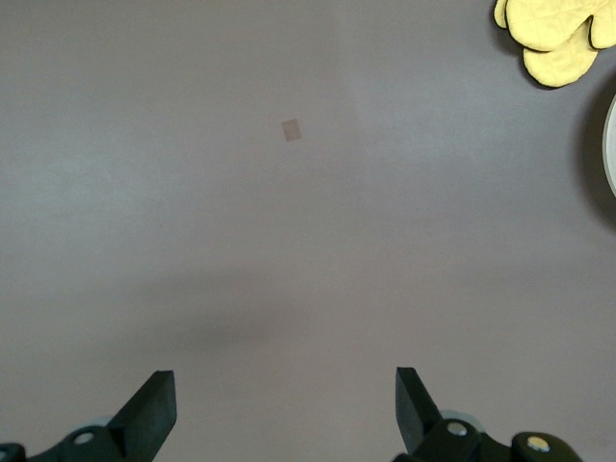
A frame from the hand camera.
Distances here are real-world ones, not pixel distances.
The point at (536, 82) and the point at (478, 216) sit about 0.209 m from each other.
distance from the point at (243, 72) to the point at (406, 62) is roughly 0.239 m
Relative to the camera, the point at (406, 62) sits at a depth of 0.540 m.
